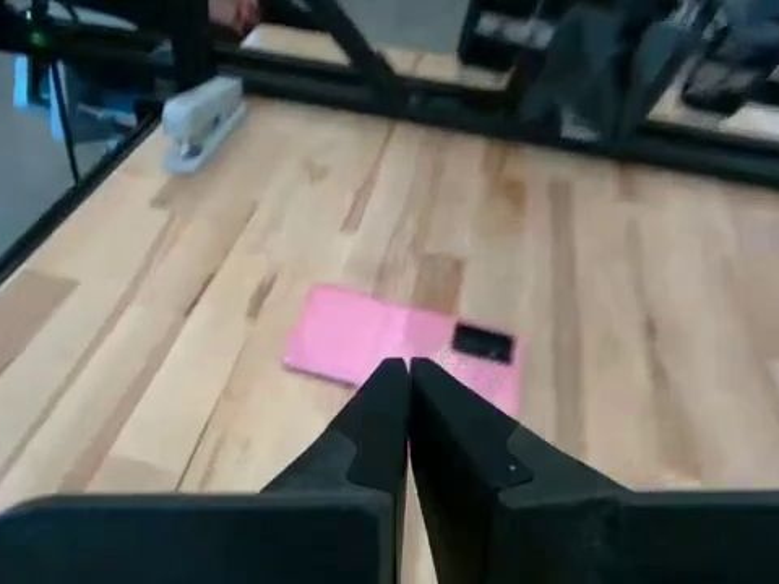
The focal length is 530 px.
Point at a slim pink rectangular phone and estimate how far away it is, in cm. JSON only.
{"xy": [354, 331], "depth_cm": 35.6}
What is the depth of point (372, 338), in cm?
35.2
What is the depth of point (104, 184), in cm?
45.4
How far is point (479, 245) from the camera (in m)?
0.426
